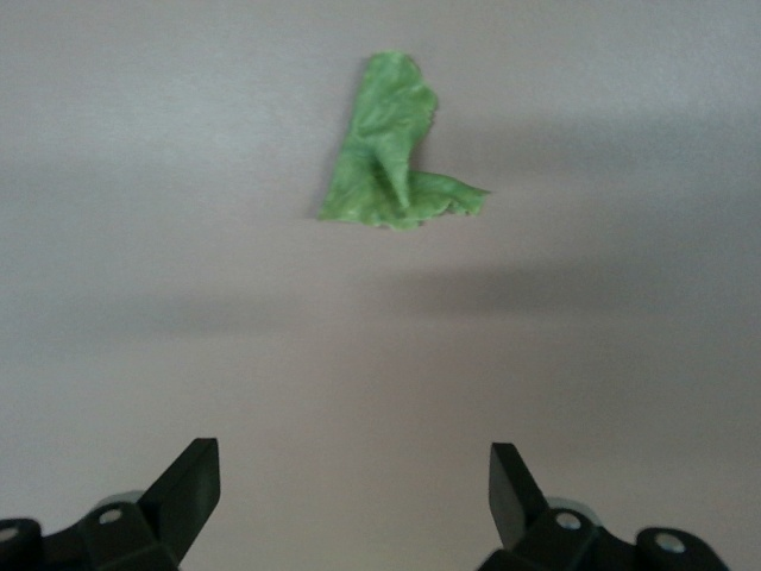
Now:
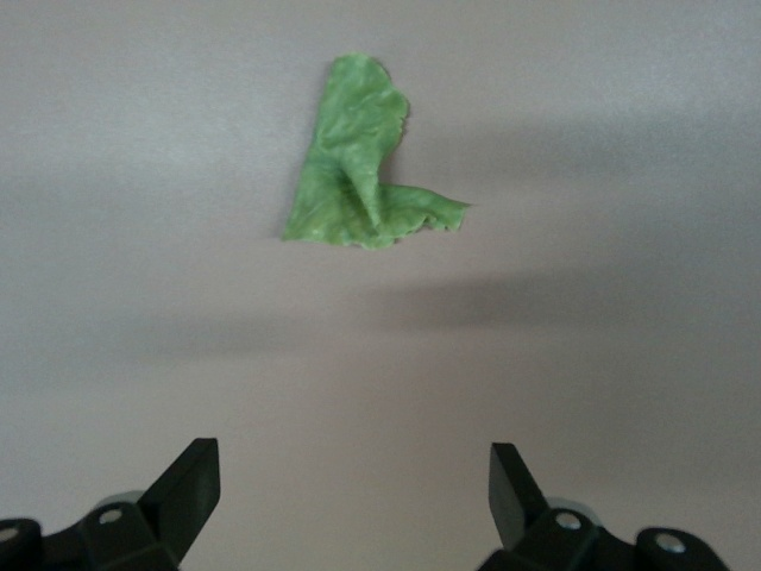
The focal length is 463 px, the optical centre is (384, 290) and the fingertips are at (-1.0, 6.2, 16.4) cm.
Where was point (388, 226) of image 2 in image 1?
[415, 209]
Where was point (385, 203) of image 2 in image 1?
[413, 188]
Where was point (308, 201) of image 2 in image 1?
[343, 185]
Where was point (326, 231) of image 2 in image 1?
[360, 212]
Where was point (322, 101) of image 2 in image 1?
[359, 94]
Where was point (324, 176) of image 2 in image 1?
[358, 162]
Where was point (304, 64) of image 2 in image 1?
[343, 59]
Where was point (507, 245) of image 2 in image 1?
[521, 230]
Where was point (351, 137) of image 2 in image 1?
[384, 127]
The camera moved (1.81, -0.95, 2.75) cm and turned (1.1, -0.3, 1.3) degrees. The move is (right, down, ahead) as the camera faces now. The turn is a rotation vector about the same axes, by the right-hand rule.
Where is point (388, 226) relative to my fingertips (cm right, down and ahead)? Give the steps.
Same point in image 1: (415, 209)
Lens distortion: small
With the camera's turn undone = (415, 209) rotated by (-1.1, 0.3, -1.3) degrees = (416, 217)
Disparity in x = 416 − 388 = 28 px
Pixels from centre = 416 − 384 = 32 px
Depth = (focal length × move right − pixels from centre × move ahead) / disparity = (463 × 1.81 − 32 × 2.75) / 28 = (838.03 − 88) / 28 = 750.03 / 28 = 26.8 cm
Right of the camera = (x − centre x) × depth / focal length = (388 − 384) × 26.8 / 463 = 0.2 cm
Down from the camera = (y − centre y) × depth / focal length = (226 − 290) × 26.8 / 463 = -3.7 cm
Offset = (right, down, depth) − fingertips = (0.2, -3.7, 26.8) − (-1.0, 6.2, 16.4) = (1.2, -9.9, 10.4) cm
Would closing now pinch that exact spot? no
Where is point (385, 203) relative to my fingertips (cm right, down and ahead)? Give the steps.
Same point in image 1: (413, 188)
Lens distortion: small
With the camera's turn undone = (413, 188) rotated by (-1.1, 0.3, -1.3) degrees = (413, 197)
Disparity in x = 413 − 385 = 28 px
Pixels from centre = 413 − 384 = 29 px
Depth = (focal length × move right − pixels from centre × move ahead) / disparity = (463 × 1.81 − 29 × 2.75) / 28 = (838.03 − 79.75) / 28 = 758.28 / 28 = 27.1 cm
Right of the camera = (x − centre x) × depth / focal length = (385 − 384) × 27.1 / 463 = 0.1 cm
Down from the camera = (y − centre y) × depth / focal length = (203 − 290) × 27.1 / 463 = -5.1 cm
Offset = (right, down, depth) − fingertips = (0.1, -5.1, 27.1) − (-1.0, 6.2, 16.4) = (1.1, -11.3, 10.7) cm
Would closing now pinch that exact spot? no
